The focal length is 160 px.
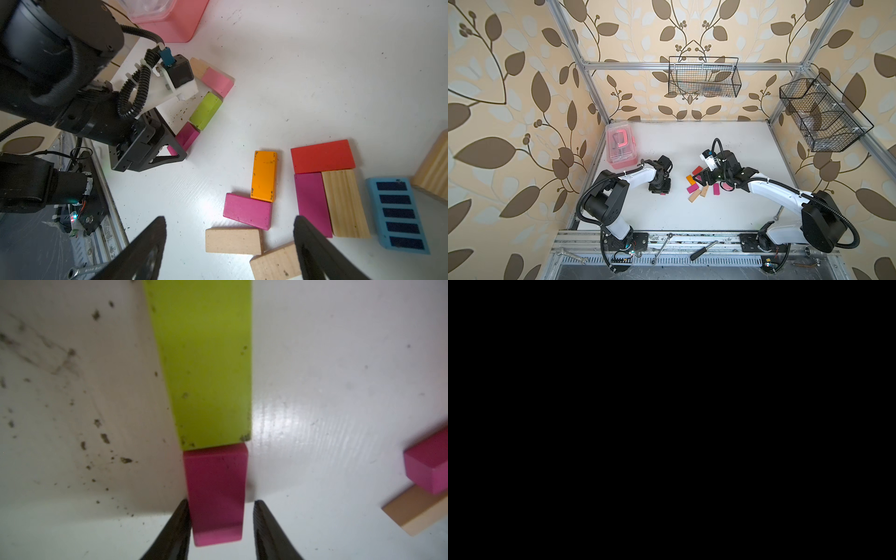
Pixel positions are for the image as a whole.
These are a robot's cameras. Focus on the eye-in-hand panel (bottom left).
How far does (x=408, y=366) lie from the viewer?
0.074 meters

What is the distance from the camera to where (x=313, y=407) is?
77mm

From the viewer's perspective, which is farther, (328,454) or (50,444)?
(328,454)

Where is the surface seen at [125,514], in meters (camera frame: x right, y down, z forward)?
(-0.058, 0.053, 0.091)

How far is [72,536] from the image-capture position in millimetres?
93

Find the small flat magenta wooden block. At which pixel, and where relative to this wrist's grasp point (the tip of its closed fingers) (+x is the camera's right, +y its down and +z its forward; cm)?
(216,486), offset (-0.3, -2.2, -2.3)

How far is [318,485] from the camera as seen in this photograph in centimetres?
10.2

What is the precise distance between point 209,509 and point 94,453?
0.060 meters

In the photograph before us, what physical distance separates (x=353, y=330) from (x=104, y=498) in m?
0.141

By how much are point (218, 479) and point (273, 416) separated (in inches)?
1.52

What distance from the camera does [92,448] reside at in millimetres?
72

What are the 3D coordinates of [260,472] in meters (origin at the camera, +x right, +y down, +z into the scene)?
(0.022, 0.029, 0.092)

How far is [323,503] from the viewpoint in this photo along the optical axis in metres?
0.111

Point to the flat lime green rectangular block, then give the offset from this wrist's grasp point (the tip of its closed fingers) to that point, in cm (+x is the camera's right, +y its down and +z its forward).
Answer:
(203,364), offset (-0.6, -6.7, -4.5)

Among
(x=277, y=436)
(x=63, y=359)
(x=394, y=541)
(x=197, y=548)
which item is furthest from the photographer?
(x=394, y=541)

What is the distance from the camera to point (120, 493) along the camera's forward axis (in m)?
0.085

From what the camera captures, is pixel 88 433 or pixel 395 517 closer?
pixel 88 433

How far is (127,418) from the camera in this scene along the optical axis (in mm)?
68

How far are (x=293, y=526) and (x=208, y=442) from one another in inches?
4.21
